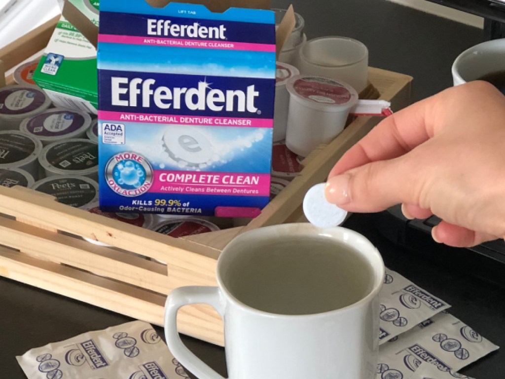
Input: Find the distance between the spot at pixel (x=264, y=302) and the camera. A rough figure will do.
Output: 57 centimetres
Input: What's the length of the vector from the denture cleaning tablet located at (x=321, y=208) to the purple coffee pod lid located at (x=57, y=125)? A rough figure will do.
Output: 25 centimetres
Input: How far into the scene is the spot at pixel (x=349, y=245), counting from the camera? A rough figure will do.
Output: 57 centimetres
Input: What's the camera's distance to the purple coffee pod lid located at (x=57, y=125)? A rough figure will do.
Output: 77 centimetres
Input: What's the camera's distance to the white plastic cup located at (x=316, y=111)? A rough figure will do.
Output: 72 centimetres
Input: distance camera the spot at pixel (x=326, y=62)
A rough figure will do.
Output: 81 centimetres
Input: I want to know how far the denture cleaning tablet located at (x=321, y=208) is from the camera. A rough figure will do.
Output: 58 centimetres
